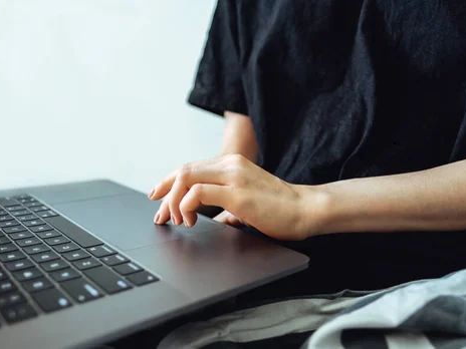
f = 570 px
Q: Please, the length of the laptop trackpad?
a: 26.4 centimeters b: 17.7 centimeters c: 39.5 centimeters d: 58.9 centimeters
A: b
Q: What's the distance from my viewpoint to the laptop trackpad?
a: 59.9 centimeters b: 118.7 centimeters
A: a
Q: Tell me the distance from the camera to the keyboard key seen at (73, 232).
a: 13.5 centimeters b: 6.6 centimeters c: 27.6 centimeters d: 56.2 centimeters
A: d
